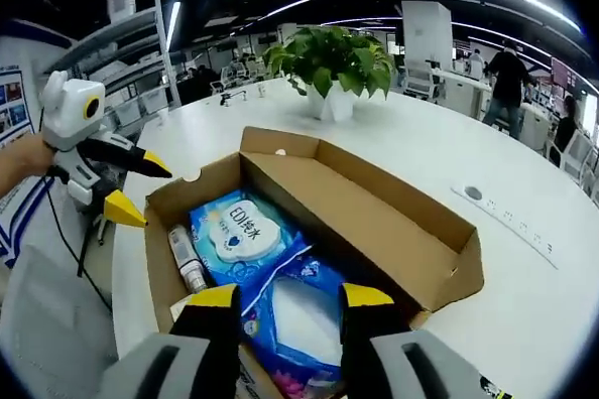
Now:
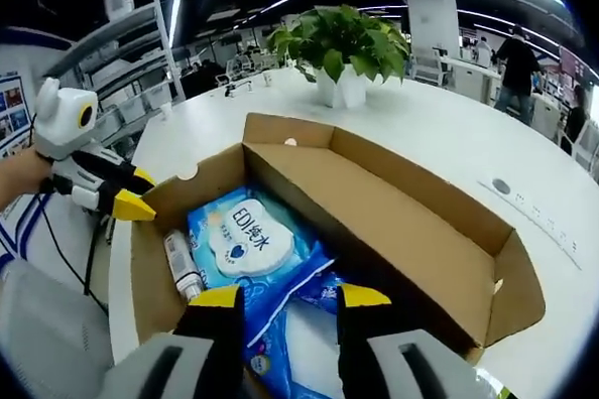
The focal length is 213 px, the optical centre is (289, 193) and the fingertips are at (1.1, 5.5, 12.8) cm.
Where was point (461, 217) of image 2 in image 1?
[427, 218]
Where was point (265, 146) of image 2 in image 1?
[259, 155]
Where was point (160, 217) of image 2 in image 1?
[165, 214]
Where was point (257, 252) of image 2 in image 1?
[250, 241]
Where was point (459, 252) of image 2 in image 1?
[422, 246]
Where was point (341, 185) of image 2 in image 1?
[321, 190]
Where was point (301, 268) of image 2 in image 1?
[285, 252]
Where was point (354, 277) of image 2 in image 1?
[329, 260]
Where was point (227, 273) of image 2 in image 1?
[225, 258]
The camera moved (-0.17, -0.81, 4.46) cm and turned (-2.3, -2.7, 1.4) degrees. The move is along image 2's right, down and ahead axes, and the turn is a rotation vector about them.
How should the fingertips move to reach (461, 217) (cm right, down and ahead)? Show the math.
Same point in image 1: (427, 218)
Lens distortion: too large to triangulate
Depth: about 17.6 cm
Right of the camera: about 18.9 cm
Down from the camera: about 2.6 cm
From the fingertips = (right, down, depth) - fingertips = (18.9, 2.6, 17.6) - (1.1, 5.5, 12.8) = (17.8, -2.9, 4.8) cm
Between the fingers? no
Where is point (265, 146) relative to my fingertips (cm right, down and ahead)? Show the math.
Same point in image 1: (259, 155)
Lens distortion: small
With the camera's turn undone = (259, 155) rotated by (2.3, 2.7, -1.4) degrees = (268, 147)
Shift in x = 268 - 265 = 3 px, too small to triangulate
Depth: about 25.7 cm
Right of the camera = (x - centre x) * depth / focal length = (265 - 289) * 25.7 / 213 = -2.9 cm
Down from the camera = (y - centre y) * depth / focal length = (146 - 193) * 25.7 / 213 = -5.7 cm
From the fingertips = (right, down, depth) - fingertips = (-2.9, -5.7, 25.7) - (1.1, 5.5, 12.8) = (-4.0, -11.2, 12.9) cm
Between the fingers? no
